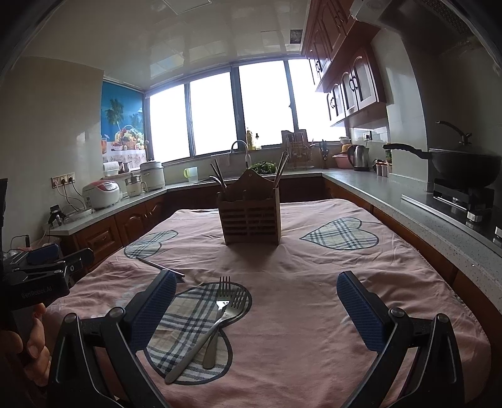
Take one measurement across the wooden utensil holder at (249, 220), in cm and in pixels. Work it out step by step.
Real span ≈ 15.4 cm
Edges: (217, 195), (279, 200)
Span in the image = √((279 - 217)² + (200 - 195)²) = 62 px
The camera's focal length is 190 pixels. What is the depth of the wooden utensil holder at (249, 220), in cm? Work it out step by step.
Distance = focal length × real span / span in the image = 190 × 15.4 / 62 = 47.2 cm
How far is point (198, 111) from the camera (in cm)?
218.5
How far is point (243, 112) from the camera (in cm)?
211.5
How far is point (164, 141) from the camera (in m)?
2.34
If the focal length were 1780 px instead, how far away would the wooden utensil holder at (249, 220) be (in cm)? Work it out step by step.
Distance = focal length × real span / span in the image = 1780 × 15.4 / 62 = 442.1 cm
